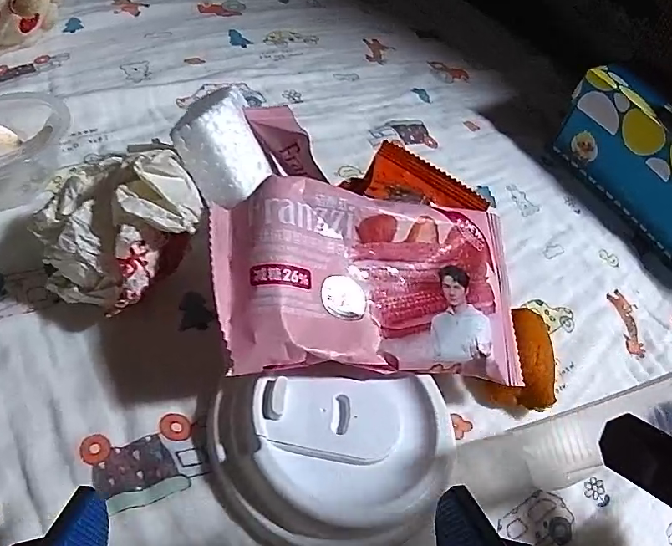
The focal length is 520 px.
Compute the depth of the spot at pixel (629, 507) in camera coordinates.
It's 199 millimeters away.

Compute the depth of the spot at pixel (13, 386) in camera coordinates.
It's 156 millimeters away.

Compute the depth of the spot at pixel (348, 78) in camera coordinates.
It's 365 millimeters away.

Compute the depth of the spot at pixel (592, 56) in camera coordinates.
It's 581 millimeters away.

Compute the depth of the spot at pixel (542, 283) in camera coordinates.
It's 280 millimeters away.

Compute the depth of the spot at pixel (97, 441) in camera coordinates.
It's 154 millimeters away.

